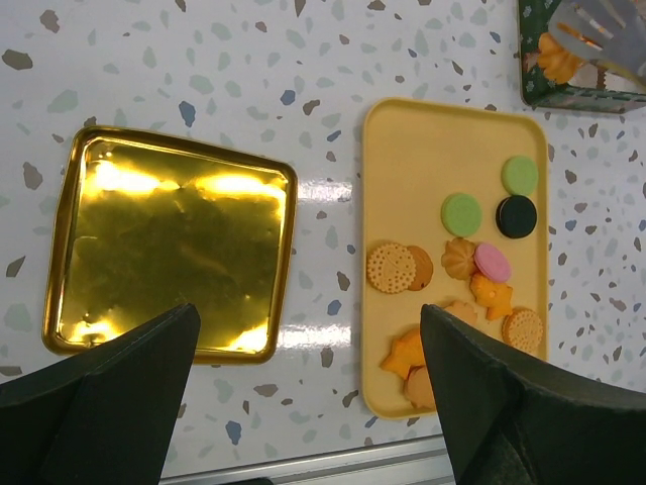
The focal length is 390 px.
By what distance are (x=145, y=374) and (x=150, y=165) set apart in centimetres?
25.3

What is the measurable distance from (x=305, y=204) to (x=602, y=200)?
14.63 inches

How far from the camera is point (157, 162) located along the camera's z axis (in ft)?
1.041

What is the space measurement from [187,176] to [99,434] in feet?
0.886

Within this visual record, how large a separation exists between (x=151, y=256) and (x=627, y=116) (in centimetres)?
56.8

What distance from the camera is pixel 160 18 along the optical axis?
1.053 feet

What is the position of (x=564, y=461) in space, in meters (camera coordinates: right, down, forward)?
(0.037, 0.034, 0.061)

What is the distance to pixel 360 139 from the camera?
375 millimetres

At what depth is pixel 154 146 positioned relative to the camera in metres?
0.316

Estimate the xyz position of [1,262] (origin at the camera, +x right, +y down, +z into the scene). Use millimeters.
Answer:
(-242, 12, 286)

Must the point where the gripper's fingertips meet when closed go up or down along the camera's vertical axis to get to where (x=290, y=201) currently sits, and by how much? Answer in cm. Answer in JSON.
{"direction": "up", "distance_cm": 6.4}

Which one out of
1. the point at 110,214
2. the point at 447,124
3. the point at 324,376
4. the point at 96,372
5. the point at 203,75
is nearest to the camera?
the point at 96,372

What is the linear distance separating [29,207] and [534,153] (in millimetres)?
481

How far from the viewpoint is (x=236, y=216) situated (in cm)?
33.7

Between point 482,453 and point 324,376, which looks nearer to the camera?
point 482,453

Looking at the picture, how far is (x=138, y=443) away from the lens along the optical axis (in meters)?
0.099

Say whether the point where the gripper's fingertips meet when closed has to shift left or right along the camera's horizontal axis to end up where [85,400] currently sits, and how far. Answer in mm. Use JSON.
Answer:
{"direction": "left", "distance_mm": 40}

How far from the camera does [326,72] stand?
0.365m

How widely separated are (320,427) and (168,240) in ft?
0.706

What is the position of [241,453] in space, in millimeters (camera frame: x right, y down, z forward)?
(-76, 179, 338)

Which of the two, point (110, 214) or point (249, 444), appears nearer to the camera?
point (110, 214)

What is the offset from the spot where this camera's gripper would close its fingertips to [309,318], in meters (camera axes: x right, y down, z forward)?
(-0.010, 0.042, 0.210)

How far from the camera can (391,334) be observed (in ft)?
1.246

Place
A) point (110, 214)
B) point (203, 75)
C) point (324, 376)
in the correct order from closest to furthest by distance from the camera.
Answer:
point (110, 214) → point (203, 75) → point (324, 376)

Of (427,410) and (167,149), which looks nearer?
(167,149)

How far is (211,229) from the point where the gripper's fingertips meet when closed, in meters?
0.207

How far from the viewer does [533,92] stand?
16.39 inches
